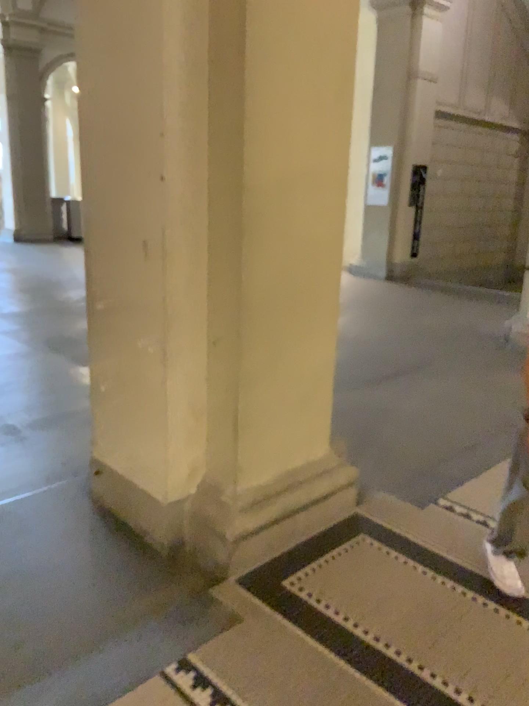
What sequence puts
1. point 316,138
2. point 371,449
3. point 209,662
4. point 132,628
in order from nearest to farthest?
point 209,662 < point 132,628 < point 316,138 < point 371,449

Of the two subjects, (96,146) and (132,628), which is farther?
(96,146)

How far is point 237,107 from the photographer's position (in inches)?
74.4

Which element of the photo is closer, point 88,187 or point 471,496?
point 88,187

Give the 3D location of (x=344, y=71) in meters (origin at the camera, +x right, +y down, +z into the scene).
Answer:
(0.28, -1.00, 2.13)

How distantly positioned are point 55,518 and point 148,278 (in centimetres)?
116

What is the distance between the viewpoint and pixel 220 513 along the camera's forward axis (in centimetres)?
218

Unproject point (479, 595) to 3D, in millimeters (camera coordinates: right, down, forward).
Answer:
(747, 854, 2084)

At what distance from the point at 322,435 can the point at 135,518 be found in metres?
0.84

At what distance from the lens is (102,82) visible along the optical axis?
2098 millimetres

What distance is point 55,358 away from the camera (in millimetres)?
4609

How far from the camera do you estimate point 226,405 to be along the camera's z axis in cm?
216

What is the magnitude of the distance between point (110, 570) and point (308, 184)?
158 centimetres

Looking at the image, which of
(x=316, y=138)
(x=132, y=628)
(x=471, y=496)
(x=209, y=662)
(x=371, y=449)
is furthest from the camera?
(x=371, y=449)

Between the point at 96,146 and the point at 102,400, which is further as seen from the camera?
the point at 102,400

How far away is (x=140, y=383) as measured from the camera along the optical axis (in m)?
2.23

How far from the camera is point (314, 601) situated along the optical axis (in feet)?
6.70

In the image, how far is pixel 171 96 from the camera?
188 centimetres

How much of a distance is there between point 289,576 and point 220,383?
0.75m

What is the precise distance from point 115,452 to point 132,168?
1.13 meters

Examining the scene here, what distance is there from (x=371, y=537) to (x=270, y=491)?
0.49 m

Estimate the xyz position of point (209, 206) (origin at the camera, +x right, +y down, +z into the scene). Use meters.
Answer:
(-0.19, -0.50, 2.06)

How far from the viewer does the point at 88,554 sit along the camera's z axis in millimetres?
2285
